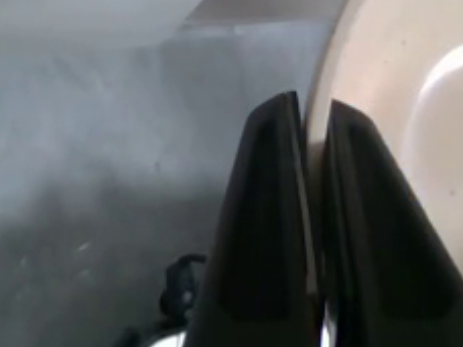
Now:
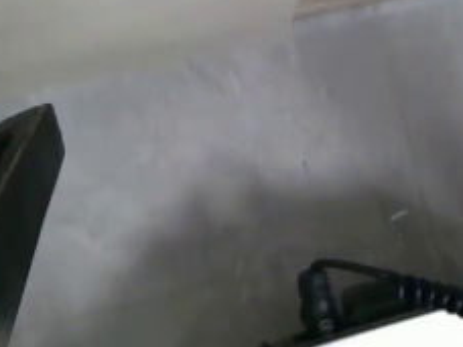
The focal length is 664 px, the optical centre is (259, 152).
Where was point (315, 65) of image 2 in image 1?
[175, 74]
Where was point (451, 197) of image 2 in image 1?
hidden
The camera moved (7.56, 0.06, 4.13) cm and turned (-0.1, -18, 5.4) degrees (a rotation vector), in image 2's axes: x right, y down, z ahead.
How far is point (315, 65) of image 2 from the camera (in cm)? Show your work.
In image 1: (175, 74)
Lens distortion: small
With the camera's turn undone = (175, 74) rotated by (0.1, 18, -5.4) degrees = (378, 71)
Disparity in x = 378 - 315 = 63 px
Pixels from centre = 378 - 259 = 119 px
Depth = (focal length × move right - pixels from centre × move ahead) / disparity = (664 × 7.56 - 119 × 4.13) / 63 = (5019.84 - 491.47) / 63 = 4528.37 / 63 = 71.9 cm
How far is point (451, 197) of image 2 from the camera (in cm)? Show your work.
In image 1: hidden, so can't triangulate
Estimated depth ≈ 72.6 cm
